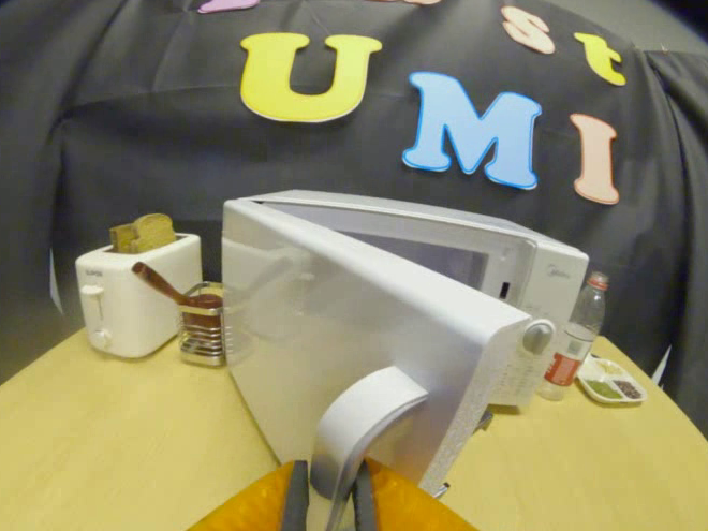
which of the microwave oven at (499,254) and the door handle at (362,426) does the camera see from farther away
Tell me briefly.
It's the microwave oven.
What's the depth to the worktop at (91,458)? No need to be exact. Tell me briefly.
Roughly 0.23m.
Between the toaster at (135,296) and the spot at (604,270), how much farther out is the latter? No need to be exact. Tell me briefly.
About 0.42m further away.
How far away from the viewer does the spot at (130,470) sit? No need to be exact. Tell me briefly.
0.23m, roughly.
how far away is the spot at (183,224) from the camera in this shot
No need to be exact. Tell me briefly.
That's 0.77m.
Tell me the distance from the viewpoint to the spot at (288,131). No need to be exact. Tell me briefly.
0.77m.
